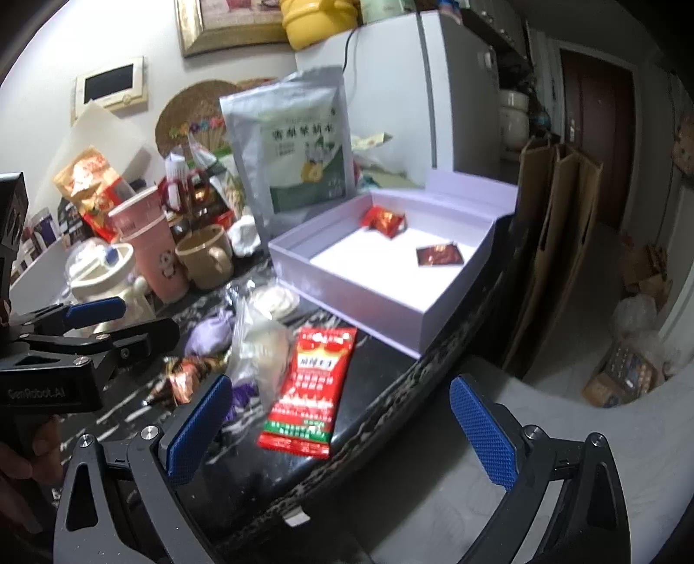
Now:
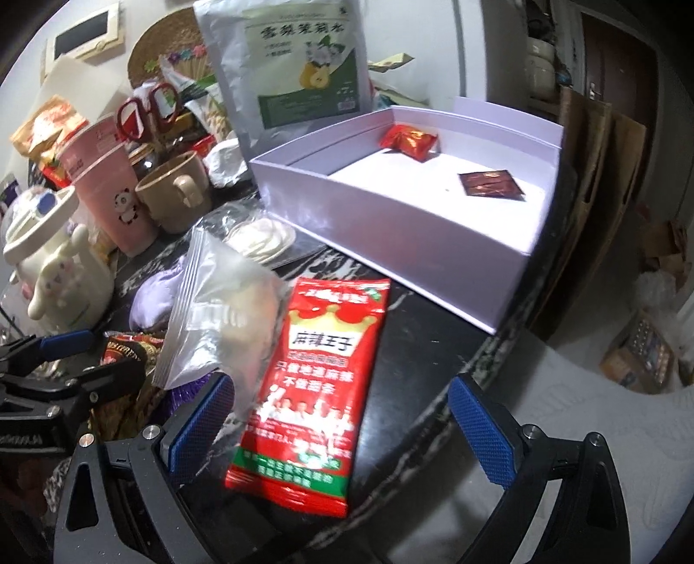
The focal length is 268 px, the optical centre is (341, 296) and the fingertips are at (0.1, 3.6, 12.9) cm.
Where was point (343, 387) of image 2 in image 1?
[328, 386]
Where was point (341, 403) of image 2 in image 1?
[327, 394]
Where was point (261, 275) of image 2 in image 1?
[279, 328]
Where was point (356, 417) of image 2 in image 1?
[335, 401]
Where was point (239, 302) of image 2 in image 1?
[268, 343]
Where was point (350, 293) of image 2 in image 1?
[333, 336]
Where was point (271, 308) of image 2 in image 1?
[285, 347]
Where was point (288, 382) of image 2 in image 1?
[297, 384]
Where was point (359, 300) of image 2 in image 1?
[338, 340]
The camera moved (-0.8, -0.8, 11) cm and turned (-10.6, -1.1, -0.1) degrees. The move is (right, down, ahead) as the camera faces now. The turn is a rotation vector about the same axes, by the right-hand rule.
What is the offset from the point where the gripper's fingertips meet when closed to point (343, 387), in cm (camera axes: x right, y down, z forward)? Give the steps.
Same point in image 1: (328, 386)
Lens distortion: small
Without the rotation = (328, 386) rotated by (10.6, 1.1, 0.1) degrees = (334, 333)
Parallax in y = 333 - 387 = -54 px
Pixels from centre = 333 - 296 = 37 px
Depth = (focal length × move down - pixels from centre × move ahead) / parallax = (268 × (-0.8) - 37 × 11) / (-54) = (-214.4 - 407) / (-54) = -621.4 / (-54) = 11.5 cm
Right of the camera ≈ 0.1 cm
Down from the camera ≈ 4.1 cm
Offset = (right, down, depth) - fingertips = (0.1, 4.1, 11.5) - (0.1, 3.6, 12.9) = (0.0, 0.5, -1.4) cm
Would the fingertips close on that exact spot? yes
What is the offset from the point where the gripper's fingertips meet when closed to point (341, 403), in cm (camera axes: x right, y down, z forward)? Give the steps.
Same point in image 1: (327, 394)
Lens distortion: small
Without the rotation = (327, 394) rotated by (10.6, 1.1, 0.1) degrees = (333, 341)
Parallax in y = 341 - 403 = -62 px
Pixels from centre = 341 - 296 = 45 px
Depth = (focal length × move down - pixels from centre × move ahead) / parallax = (268 × (-0.8) - 45 × 11) / (-62) = (-214.4 - 495) / (-62) = -709.4 / (-62) = 11.4 cm
Right of the camera ≈ 0.0 cm
Down from the camera ≈ 4.8 cm
Offset = (right, down, depth) - fingertips = (0.0, 4.8, 11.4) - (0.1, 3.6, 12.9) = (-0.1, 1.2, -1.5) cm
Would the fingertips close on that exact spot? yes
